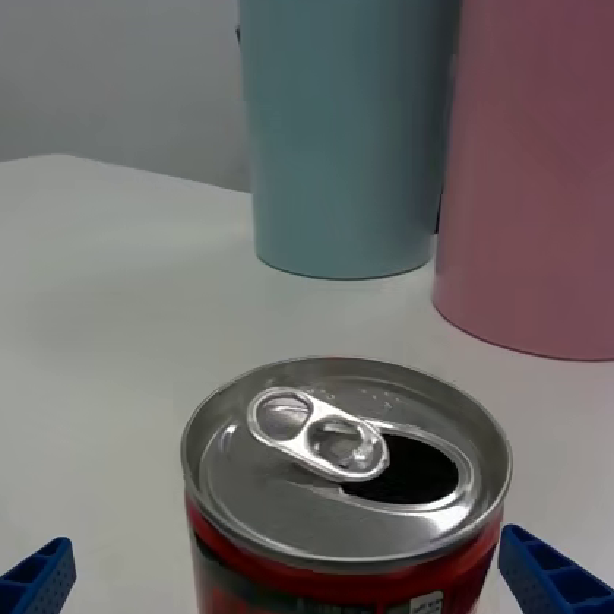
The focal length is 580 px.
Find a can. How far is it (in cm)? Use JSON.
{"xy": [342, 601], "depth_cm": 7.6}
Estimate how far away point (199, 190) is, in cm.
67.1
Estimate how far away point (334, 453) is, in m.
0.091
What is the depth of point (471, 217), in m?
0.320
